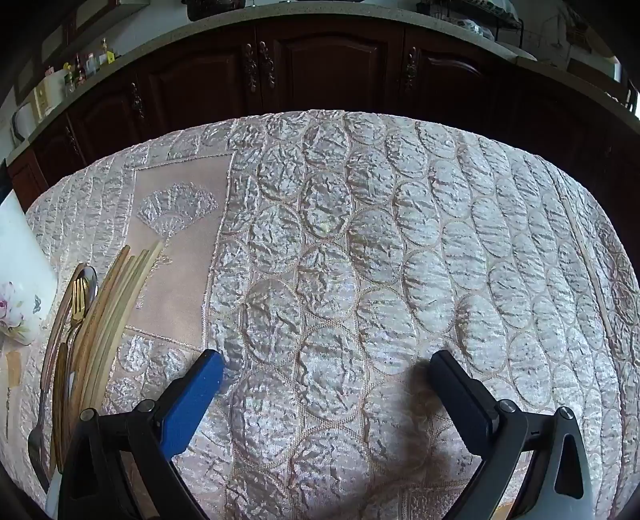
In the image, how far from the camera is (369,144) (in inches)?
5.86

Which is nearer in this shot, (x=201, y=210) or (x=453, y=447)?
(x=453, y=447)

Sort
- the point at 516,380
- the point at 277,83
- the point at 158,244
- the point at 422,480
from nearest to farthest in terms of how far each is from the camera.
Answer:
1. the point at 422,480
2. the point at 516,380
3. the point at 158,244
4. the point at 277,83

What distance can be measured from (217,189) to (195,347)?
0.106m

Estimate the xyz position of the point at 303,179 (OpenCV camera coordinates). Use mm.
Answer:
(-12, -67, 147)

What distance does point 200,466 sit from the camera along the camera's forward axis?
7.4 centimetres

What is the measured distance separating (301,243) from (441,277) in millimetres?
81

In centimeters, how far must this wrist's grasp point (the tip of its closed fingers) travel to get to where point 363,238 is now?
6.7

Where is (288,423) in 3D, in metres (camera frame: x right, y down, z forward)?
(-0.014, 0.057, 0.089)

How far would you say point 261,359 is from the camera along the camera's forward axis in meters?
0.106

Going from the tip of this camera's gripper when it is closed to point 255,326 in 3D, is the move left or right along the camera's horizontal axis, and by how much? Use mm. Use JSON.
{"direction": "left", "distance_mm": 33}

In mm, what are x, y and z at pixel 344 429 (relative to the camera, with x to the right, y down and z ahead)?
(9, 59, 88)

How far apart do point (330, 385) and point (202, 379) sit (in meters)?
0.054

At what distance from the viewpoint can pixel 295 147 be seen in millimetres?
149

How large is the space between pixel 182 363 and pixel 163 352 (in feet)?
0.046

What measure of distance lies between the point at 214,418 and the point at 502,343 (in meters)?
0.148

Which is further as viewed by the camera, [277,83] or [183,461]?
[277,83]

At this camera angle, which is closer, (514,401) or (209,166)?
(514,401)

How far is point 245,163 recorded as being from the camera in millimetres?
150

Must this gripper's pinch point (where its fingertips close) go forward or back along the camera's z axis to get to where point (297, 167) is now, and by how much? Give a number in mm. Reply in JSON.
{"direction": "forward", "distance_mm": 19}

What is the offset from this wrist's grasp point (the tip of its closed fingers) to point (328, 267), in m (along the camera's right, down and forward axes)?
(0.002, -0.046, 0.002)

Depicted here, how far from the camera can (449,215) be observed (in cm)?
14.0

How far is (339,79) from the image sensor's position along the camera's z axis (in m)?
0.514

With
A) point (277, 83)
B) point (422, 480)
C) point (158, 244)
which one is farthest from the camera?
point (277, 83)

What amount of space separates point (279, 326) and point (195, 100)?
79.1 centimetres

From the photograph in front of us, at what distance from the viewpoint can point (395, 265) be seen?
0.430ft

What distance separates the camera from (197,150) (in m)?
0.152
